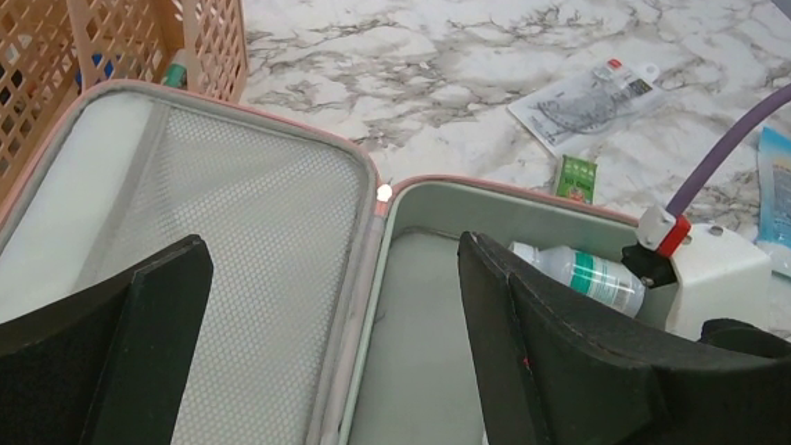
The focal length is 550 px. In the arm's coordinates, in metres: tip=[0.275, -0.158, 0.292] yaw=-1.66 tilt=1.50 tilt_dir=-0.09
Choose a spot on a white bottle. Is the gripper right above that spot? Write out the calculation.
White bottle: pixel (596, 277)
Spot straight below the gripper: (314, 411)
Gap right in the image ≈ 0.207 m
Gap up in the image ≈ 0.103 m
Image right, in the arm's axes = (cos(yaw), sin(yaw)) = (cos(-1.66), sin(-1.66)) = (-0.089, -0.996)
Image up, in the arm's axes = (-sin(yaw), cos(yaw)) = (0.996, -0.089)
Move = gap right × image right + gap up × image up = 0.207 × (-0.089, -0.996) + 0.103 × (0.996, -0.089) = (0.084, -0.215) m
New position = tip + move = (0.275, -0.158) + (0.084, -0.215) = (0.359, -0.373) m
Distance to move = √(0.084² + (-0.215)²) = 0.231 m
Lined up (within 0.02 m)? 0.231 ≥ 0.02, so no
